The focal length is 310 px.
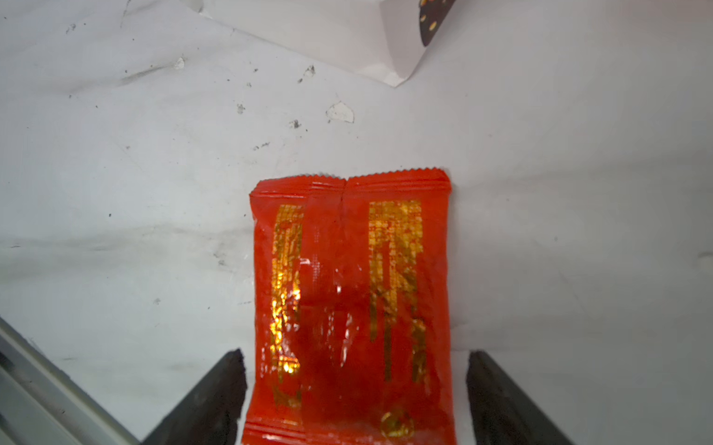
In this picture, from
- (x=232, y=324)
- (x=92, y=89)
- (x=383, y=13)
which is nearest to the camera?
(x=383, y=13)

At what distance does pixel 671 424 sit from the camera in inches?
4.23

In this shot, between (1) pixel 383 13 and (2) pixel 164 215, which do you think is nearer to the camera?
(1) pixel 383 13

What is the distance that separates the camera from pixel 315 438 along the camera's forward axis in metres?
0.122

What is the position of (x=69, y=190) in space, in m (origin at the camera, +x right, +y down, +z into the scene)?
(-0.166, -0.018, 0.176)

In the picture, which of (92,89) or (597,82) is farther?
(92,89)

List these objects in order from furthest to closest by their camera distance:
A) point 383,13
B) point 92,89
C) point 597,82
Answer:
point 92,89 > point 597,82 > point 383,13

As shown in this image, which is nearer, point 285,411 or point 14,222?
point 285,411

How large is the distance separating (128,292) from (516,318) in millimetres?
184

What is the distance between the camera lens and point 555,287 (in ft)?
0.374

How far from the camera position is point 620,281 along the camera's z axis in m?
0.109

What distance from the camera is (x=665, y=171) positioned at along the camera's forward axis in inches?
4.08

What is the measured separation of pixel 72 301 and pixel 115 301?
0.107 feet

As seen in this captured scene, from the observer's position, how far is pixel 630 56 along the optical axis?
0.341 ft

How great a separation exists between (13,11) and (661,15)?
347 millimetres

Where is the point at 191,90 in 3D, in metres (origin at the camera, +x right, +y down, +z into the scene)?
(-0.084, -0.064, 0.153)

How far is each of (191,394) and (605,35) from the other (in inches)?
6.48

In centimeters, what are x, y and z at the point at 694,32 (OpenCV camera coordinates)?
(11.2, -5.9, 9.9)

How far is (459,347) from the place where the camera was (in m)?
0.124

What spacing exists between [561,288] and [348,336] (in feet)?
0.254

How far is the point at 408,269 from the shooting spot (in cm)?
11.3

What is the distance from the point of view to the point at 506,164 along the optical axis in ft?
0.381

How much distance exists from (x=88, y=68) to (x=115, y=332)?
5.52 inches
